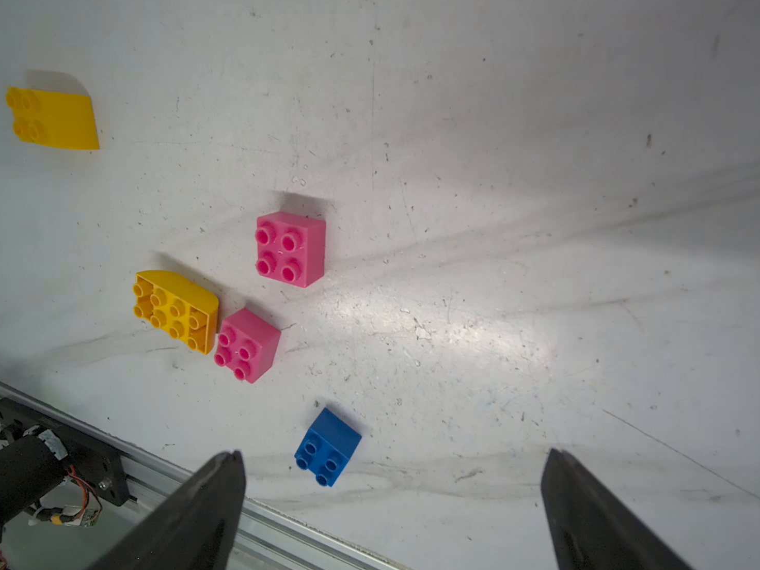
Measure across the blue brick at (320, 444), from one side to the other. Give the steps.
Real span ≈ 3.1 cm
Edge pixels: (305, 434), (347, 462)
Span in the image = √((347 − 305)² + (462 − 434)²) = 50 px
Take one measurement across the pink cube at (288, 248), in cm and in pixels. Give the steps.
Real span ≈ 3.6 cm
Edge pixels: (258, 247), (324, 251)
Span in the image = √((324 − 258)² + (251 − 247)²) = 66 px
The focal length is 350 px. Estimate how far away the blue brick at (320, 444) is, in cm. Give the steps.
Distance from the camera = focal length × real span / span in the image = 350 × 3.1 / 50 = 21.7 cm
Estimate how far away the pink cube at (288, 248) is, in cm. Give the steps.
Distance from the camera = focal length × real span / span in the image = 350 × 3.6 / 66 = 19.1 cm
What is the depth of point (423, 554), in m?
0.244
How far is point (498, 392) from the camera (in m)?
0.187
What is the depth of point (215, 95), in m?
0.195
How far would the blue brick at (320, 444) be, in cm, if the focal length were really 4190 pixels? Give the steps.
Distance from the camera = focal length × real span / span in the image = 4190 × 3.1 / 50 = 259.8 cm
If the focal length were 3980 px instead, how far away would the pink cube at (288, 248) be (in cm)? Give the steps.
Distance from the camera = focal length × real span / span in the image = 3980 × 3.6 / 66 = 217.1 cm
